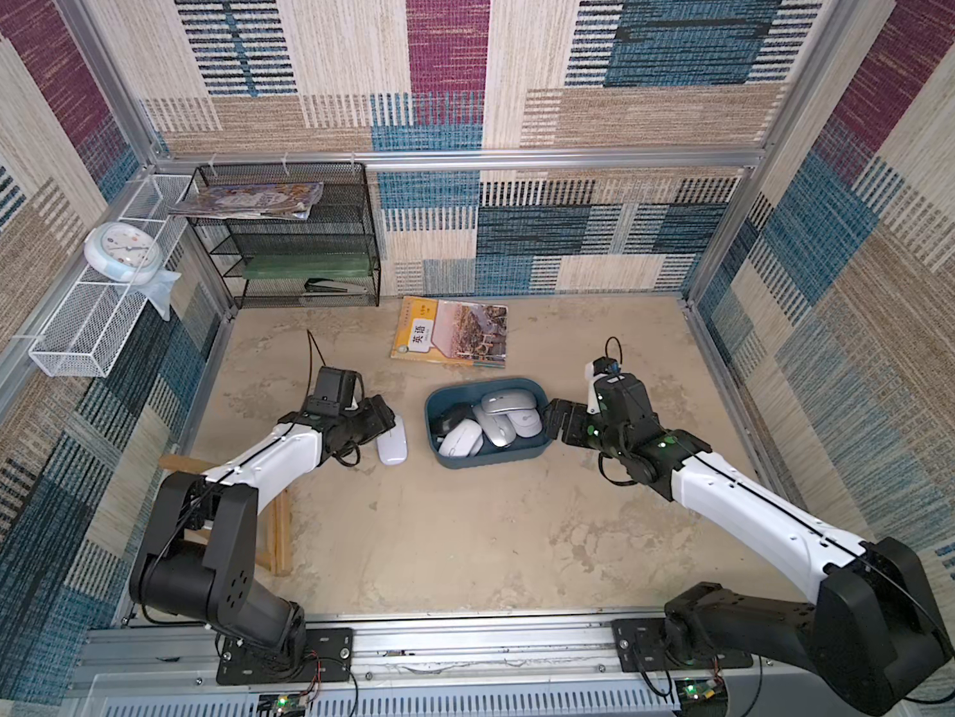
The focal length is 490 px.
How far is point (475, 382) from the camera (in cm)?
107.9
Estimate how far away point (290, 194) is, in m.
0.923
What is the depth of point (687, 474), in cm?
56.6
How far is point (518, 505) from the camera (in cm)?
89.5
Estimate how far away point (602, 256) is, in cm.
118.5
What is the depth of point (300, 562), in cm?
84.0
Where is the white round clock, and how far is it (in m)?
(117, 251), 0.761 m
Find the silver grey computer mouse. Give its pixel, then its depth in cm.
(500, 402), 98.7 cm
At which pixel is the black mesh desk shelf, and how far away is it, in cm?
(268, 232), 109.4 cm
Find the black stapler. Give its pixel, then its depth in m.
(313, 285), 1.112 m
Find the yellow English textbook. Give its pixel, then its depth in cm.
(463, 332), 114.5 cm
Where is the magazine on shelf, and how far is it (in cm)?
(293, 200), 88.7 cm
